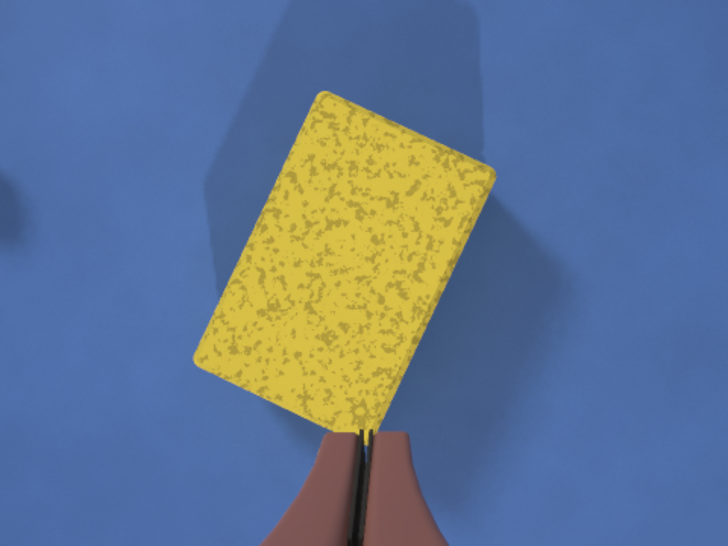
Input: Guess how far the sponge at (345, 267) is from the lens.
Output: 17.9 centimeters
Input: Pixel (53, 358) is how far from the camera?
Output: 21.9 centimeters
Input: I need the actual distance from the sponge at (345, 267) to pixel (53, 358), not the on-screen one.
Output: 10.8 centimeters
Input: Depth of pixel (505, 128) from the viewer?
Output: 20.6 centimeters
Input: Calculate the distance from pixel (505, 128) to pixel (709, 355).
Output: 9.9 centimeters
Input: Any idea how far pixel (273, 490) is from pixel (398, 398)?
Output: 5.0 centimeters
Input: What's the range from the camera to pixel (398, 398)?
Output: 20.7 centimeters
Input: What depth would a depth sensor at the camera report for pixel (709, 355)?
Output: 19.8 centimeters
